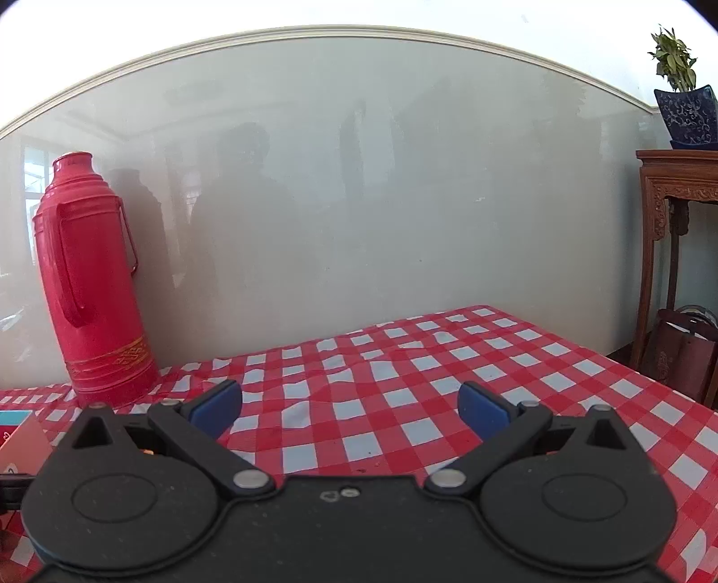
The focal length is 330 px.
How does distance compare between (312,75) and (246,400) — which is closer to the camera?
(246,400)

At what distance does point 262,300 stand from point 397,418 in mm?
309

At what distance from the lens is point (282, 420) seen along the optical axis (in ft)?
1.037

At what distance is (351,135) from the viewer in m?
0.497

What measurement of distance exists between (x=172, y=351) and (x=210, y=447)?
0.516m

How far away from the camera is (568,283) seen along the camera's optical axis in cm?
66.3

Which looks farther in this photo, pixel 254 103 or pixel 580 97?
pixel 580 97

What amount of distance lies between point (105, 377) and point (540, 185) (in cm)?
84.2

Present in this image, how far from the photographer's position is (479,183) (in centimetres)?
56.3

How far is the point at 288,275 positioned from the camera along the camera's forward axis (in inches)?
20.71

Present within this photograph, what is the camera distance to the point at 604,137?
0.612 m

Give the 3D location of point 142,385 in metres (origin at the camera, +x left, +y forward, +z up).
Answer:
(0.292, 0.394, -0.114)

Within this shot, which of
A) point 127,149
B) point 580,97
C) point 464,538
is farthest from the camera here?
point 580,97

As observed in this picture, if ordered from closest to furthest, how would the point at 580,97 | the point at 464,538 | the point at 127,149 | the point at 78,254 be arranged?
the point at 464,538 → the point at 78,254 → the point at 127,149 → the point at 580,97

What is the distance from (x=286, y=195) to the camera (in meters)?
0.498

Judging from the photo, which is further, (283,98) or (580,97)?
(580,97)

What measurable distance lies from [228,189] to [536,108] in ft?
2.137

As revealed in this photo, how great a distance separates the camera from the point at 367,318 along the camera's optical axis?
570 mm

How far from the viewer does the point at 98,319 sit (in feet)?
1.112

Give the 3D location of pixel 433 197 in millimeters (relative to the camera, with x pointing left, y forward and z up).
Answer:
(-144, 551, 186)

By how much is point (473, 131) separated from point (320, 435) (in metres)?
0.572

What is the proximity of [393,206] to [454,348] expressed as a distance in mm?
257

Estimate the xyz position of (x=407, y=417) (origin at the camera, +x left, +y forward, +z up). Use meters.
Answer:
(-0.054, 0.306, -0.109)
